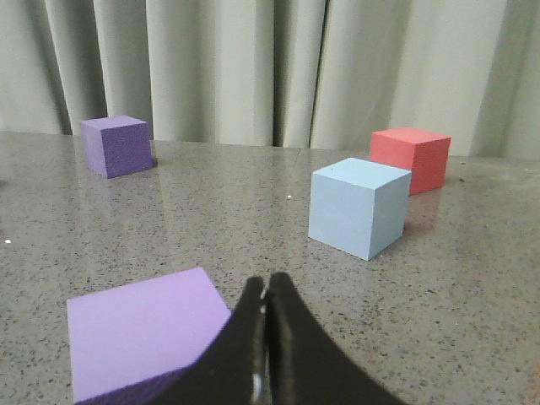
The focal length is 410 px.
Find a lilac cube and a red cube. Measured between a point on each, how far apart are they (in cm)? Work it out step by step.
Lilac cube: at (143, 333), depth ≈ 16.1 cm
Red cube: at (410, 158), depth ≈ 44.4 cm
Difference in the image plane ≈ 22.0 cm
Depth difference = 44.4 - 16.1 = 28.3 cm
Straight-line distance = √(difference in the image plane² + depth difference²) = √(22.0² + 28.3²) = 35.8 cm
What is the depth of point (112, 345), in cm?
15.5
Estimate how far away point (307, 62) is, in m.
0.59
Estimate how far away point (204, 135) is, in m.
0.69
